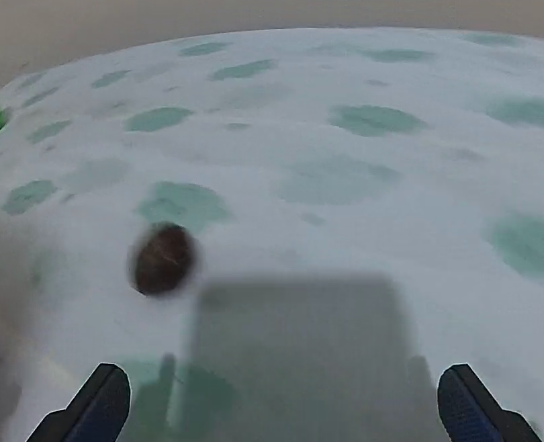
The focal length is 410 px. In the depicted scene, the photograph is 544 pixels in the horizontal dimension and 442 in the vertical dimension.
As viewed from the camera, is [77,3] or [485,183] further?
[77,3]

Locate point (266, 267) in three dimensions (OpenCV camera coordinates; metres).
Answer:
(-0.003, 0.022, 0.194)

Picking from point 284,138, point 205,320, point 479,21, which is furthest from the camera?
point 479,21

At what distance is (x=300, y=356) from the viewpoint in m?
0.156

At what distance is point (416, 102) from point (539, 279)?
0.175 m

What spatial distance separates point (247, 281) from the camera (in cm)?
19.0

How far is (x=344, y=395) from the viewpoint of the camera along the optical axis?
139 mm

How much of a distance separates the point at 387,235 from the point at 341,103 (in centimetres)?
14.5

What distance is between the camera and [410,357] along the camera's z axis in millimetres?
145

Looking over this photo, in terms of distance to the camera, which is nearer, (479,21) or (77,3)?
(479,21)

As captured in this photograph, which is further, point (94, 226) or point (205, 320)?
point (94, 226)

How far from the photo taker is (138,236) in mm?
231

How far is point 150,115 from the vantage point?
1.182 feet

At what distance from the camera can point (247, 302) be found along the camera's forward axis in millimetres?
181

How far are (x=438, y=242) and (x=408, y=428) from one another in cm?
9.2

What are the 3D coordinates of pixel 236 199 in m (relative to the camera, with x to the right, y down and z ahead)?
(-0.021, -0.013, 0.238)

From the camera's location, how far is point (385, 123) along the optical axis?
0.271 meters

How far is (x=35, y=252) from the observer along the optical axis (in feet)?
0.801

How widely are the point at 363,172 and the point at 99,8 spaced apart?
2.811ft

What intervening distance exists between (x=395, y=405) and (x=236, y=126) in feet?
0.761

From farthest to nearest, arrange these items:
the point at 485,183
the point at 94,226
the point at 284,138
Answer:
the point at 284,138 → the point at 94,226 → the point at 485,183

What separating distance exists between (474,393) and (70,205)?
0.280 meters

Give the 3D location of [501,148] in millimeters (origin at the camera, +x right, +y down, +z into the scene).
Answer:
(143, -48, 229)
